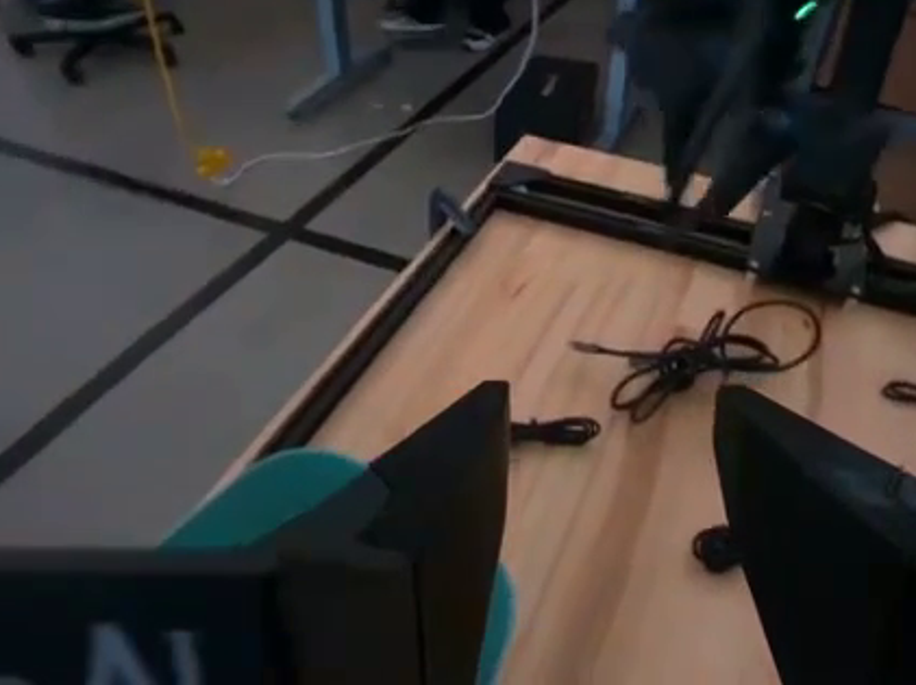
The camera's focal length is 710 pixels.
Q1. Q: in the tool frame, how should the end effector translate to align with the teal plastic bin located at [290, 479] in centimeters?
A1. 17.7cm left and 19.6cm down.

